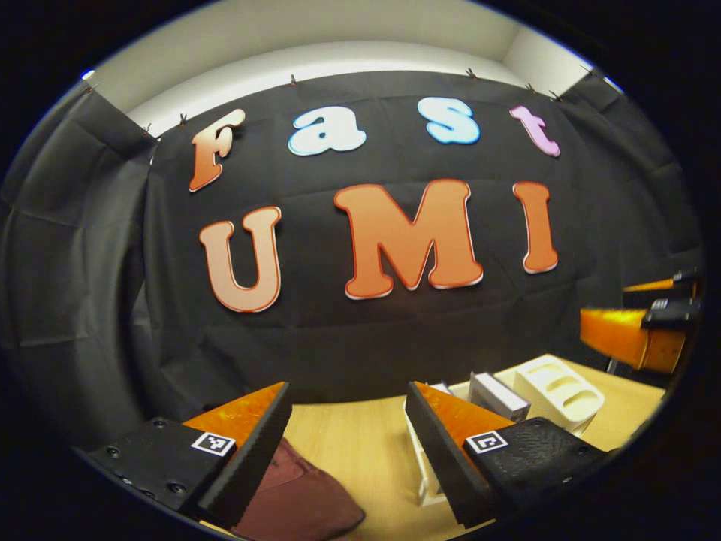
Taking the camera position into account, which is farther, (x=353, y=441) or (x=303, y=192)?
(x=303, y=192)

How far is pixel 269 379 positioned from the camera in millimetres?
654

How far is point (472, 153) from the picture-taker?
23.85 inches

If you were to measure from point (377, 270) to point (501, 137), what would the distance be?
0.692 m

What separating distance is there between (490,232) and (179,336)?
3.494 feet

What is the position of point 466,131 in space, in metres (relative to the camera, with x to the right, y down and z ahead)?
(0.359, -0.519, 0.607)

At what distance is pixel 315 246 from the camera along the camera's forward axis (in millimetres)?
622

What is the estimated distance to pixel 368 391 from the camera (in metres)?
0.665

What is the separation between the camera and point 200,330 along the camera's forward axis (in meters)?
0.662

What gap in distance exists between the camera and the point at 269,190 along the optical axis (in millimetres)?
625

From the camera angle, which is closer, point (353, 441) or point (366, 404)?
point (353, 441)

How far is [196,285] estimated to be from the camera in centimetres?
65.4

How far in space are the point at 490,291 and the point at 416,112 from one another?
69.1 centimetres

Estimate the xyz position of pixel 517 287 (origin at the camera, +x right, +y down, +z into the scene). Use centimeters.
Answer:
(48.7, 5.6, 62.4)

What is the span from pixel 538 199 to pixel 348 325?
0.771m

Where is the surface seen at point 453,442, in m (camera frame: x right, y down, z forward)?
(0.040, 0.078, 0.067)

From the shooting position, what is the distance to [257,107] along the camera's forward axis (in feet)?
2.090

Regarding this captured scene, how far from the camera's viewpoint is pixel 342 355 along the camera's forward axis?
0.641 m

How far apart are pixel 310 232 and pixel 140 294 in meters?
0.640

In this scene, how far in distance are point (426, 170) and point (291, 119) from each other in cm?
49.6

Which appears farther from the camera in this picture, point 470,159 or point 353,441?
point 470,159
